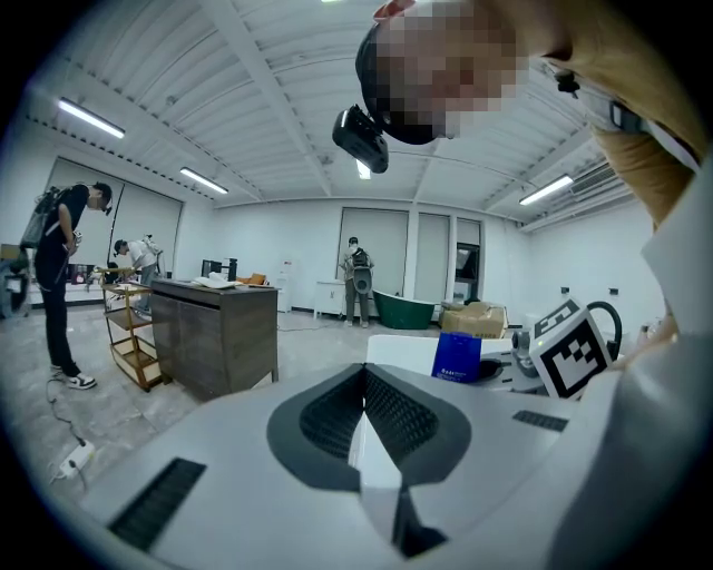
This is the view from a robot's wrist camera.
What is the distance between the camera and the shiny grey floor at (312, 345) (metres)? -> 1.92
Would you say the dark worktop at (245, 291) is behind the green tub at (402, 310), depth-wise, from the camera's view? -> no
I'd like to know which is nearer the camera: the point at (460, 145) or the point at (243, 203). -> point at (460, 145)
which one closer to camera, the point at (251, 163) or the point at (274, 227)? -> point at (251, 163)
depth from camera for the point at (441, 312)
(in metres) -> 3.12
which of the point at (362, 243) and the point at (296, 156) does the camera see from farther away -> point at (362, 243)
Can you measure the green tub at (402, 310) to the shiny grey floor at (312, 345) (metres)? -> 1.68
